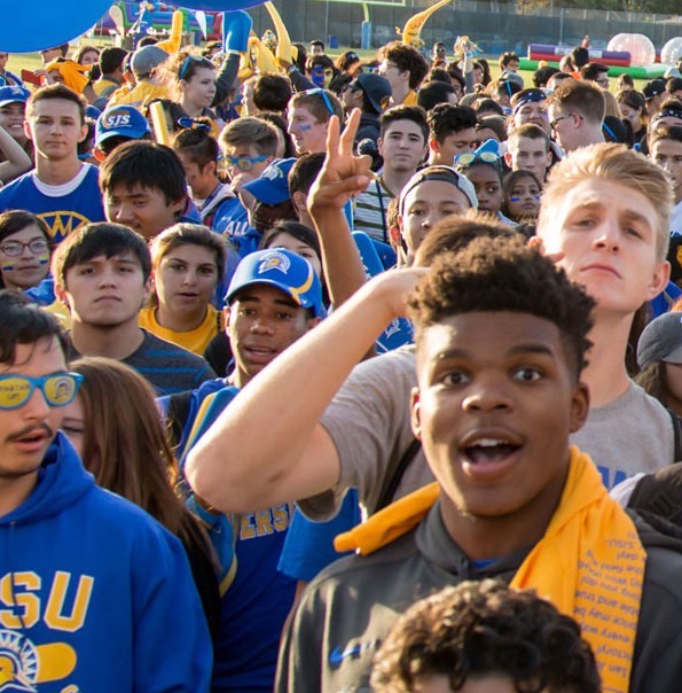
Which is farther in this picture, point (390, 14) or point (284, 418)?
point (390, 14)

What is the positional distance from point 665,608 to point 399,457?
61 centimetres

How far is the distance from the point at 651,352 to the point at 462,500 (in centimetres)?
206

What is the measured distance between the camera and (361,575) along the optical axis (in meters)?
2.08

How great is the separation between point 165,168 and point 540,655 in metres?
4.26

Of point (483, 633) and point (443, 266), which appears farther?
point (443, 266)

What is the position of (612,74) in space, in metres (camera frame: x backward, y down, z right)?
(-38.25, -6.94, 6.92)

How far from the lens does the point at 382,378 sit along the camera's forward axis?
2459 mm

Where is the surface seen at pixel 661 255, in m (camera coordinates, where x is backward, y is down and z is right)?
(-2.88, -0.17, 0.62)

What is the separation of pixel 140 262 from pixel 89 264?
16 centimetres

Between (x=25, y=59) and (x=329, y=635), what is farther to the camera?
(x=25, y=59)

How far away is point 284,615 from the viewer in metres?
3.32

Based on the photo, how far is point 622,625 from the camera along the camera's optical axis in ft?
6.31

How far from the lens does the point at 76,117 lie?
6.48 meters

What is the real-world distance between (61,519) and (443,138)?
17.5 feet

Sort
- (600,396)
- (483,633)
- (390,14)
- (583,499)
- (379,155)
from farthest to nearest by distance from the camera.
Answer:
(390,14), (379,155), (600,396), (583,499), (483,633)

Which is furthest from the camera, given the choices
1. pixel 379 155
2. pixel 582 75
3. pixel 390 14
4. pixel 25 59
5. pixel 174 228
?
pixel 390 14

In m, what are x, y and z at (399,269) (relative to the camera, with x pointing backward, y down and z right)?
(-2.40, -0.13, 0.09)

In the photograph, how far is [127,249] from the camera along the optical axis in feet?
14.2

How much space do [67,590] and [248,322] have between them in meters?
1.24

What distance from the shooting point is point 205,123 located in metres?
8.91

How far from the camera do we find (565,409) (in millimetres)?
2048

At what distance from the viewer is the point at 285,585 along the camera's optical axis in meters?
3.37
